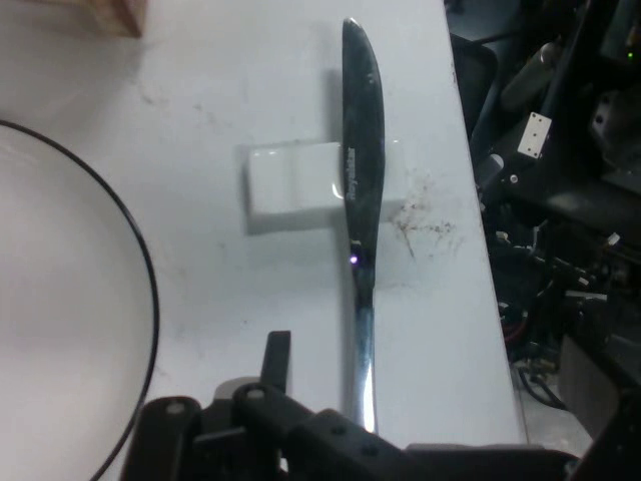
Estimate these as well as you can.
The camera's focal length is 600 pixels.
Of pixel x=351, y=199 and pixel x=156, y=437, pixel x=156, y=437 is higher.
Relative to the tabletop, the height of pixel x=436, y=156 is 0 mm.
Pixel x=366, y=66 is 25 mm above the tabletop.
